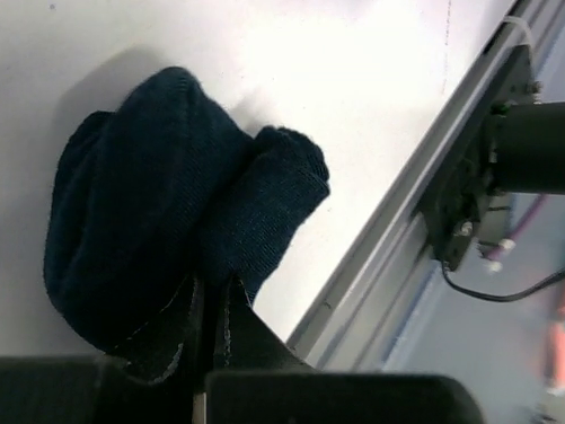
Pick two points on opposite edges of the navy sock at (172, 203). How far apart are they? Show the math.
Actual size: about 7.9 cm
Endpoints: (79, 335), (232, 120)
Apparent size = sqrt((232 - 79)^2 + (335 - 120)^2) = 264 px
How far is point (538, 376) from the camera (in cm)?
57.6
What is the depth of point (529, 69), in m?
0.364
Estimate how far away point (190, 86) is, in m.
0.128
